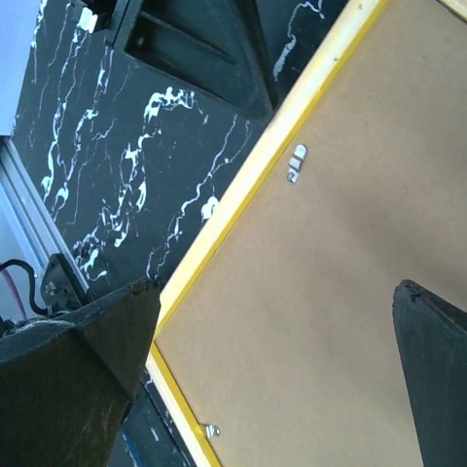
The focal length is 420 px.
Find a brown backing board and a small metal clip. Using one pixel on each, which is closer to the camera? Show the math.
Brown backing board: at (438, 198), depth ≈ 19.4 cm
Small metal clip: at (301, 151), depth ≈ 24.1 cm
Comparison: 19.4 < 24.1
Answer: brown backing board
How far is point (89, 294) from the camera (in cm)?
43.5
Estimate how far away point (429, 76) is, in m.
0.194
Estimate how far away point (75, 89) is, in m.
0.423
